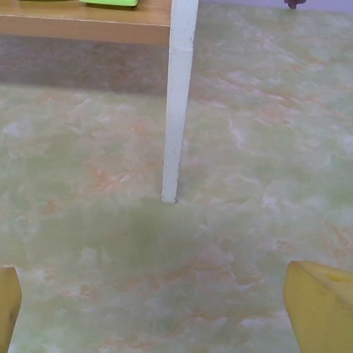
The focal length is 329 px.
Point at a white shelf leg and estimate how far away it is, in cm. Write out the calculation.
Position in the image: (179, 76)
Endpoints: (167, 75), (190, 76)
Apparent size = sqrt((190 - 167)**2 + (76 - 75)**2) = 23 px
Real size ~ 1.2 cm
Distance = focal length * real size / apparent size = 329 * 1.2 / 23 = 17.2 cm
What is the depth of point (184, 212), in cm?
27.6
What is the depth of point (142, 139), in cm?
32.8
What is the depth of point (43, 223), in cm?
26.9
